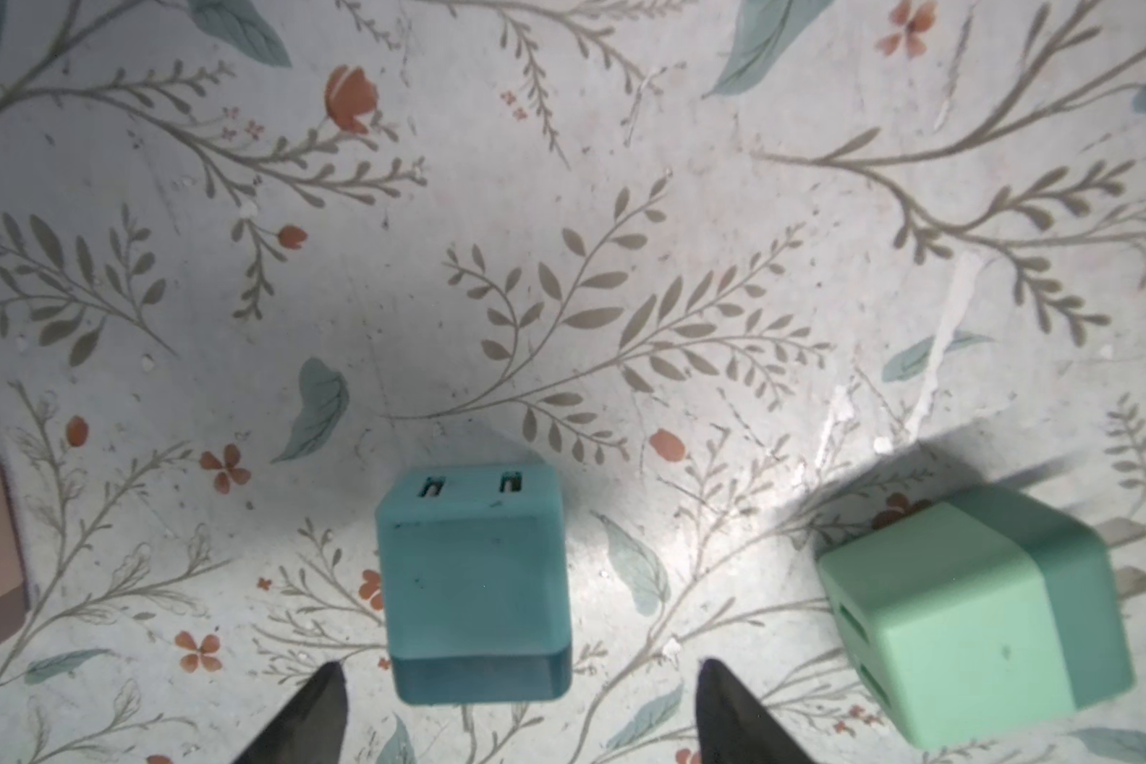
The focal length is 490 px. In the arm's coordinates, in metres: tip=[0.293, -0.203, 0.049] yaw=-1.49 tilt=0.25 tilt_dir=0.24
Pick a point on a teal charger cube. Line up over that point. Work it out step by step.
Teal charger cube: pixel (474, 578)
Where the gripper would land: (517, 648)
Offset right in the picture ~ -0.009 m
Offset up in the picture ~ 0.016 m
Picture right, in the arm's axes = (cos(yaw), sin(yaw)) = (cos(-1.49), sin(-1.49)) = (0.081, -0.997)
Picture up, in the arm's axes = (-sin(yaw), cos(yaw)) = (0.997, 0.081)
Move = offset right * picture right + offset up * picture up = -0.009 * (0.081, -0.997) + 0.016 * (0.997, 0.081) = (0.015, 0.010) m
Goal = tip + move = (0.293, -0.203) + (0.015, 0.010) = (0.308, -0.193) m
Length of the move = sqrt(0.015**2 + 0.010**2) = 0.018 m
Lined up before moving (within 0.02 m)? 0.018 < 0.02, so yes
